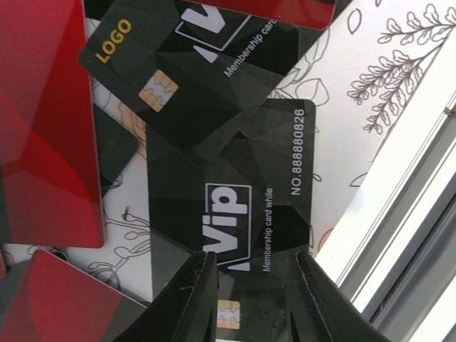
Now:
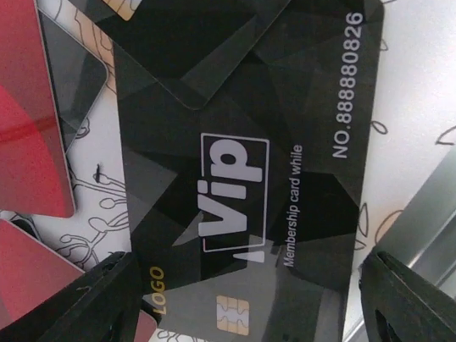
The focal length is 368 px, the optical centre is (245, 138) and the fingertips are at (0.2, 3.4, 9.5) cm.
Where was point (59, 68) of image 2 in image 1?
[104, 140]
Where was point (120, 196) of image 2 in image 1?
[142, 230]
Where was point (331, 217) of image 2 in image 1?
[293, 235]
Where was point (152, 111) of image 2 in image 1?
[172, 169]
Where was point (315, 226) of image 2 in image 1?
[283, 241]
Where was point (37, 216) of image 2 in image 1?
[71, 248]
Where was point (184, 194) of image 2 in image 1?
[192, 225]
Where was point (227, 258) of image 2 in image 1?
[223, 270]
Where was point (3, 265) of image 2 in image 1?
[39, 290]
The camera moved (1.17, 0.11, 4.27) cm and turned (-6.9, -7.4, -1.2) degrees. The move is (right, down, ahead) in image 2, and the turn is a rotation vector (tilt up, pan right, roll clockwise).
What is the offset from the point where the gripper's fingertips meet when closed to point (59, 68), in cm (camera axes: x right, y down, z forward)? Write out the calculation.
Match in image 1: (104, 140)
Lens distortion: small
Corrected for the turn = (104, 140) rotated by (6.9, 7.4, 1.2) degrees = (156, 94)
Disparity in x = 156 - 59 = 97 px
Pixels from centre = 156 - 245 = -89 px
Depth = (focal length · move right - pixels from centre · move ahead) / disparity = (368 · 1.17 - (-89) · 4.27) / 97 = (430.56 - (-380.03)) / 97 = 810.59 / 97 = 8.4 cm
Right of the camera = (x - centre x) · depth / focal length = (59 - 245) · 8.4 / 368 = -4.2 cm
Down from the camera = (y - centre y) · depth / focal length = (68 - 138) · 8.4 / 368 = -1.6 cm
From the fingertips = (right, down, depth) - fingertips = (-4.2, -1.6, 8.4) - (0.2, 3.4, 9.5) = (-4.4, -5.0, -1.1) cm
Between the fingers? no
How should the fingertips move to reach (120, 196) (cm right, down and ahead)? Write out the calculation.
Match in image 1: (142, 230)
Lens distortion: small
Corrected for the turn = (142, 230) rotated by (6.9, 7.4, 1.2) degrees = (192, 181)
Disparity in x = 192 - 120 = 72 px
Pixels from centre = 192 - 245 = -53 px
Depth = (focal length · move right - pixels from centre · move ahead) / disparity = (368 · 1.17 - (-53) · 4.27) / 72 = (430.56 - (-226.31)) / 72 = 656.87 / 72 = 9.1 cm
Right of the camera = (x - centre x) · depth / focal length = (120 - 245) · 9.1 / 368 = -3.1 cm
Down from the camera = (y - centre y) · depth / focal length = (196 - 138) · 9.1 / 368 = 1.4 cm
From the fingertips = (right, down, depth) - fingertips = (-3.1, 1.4, 9.1) - (0.2, 3.4, 9.5) = (-3.3, -2.0, -0.4) cm
Between the fingers? no
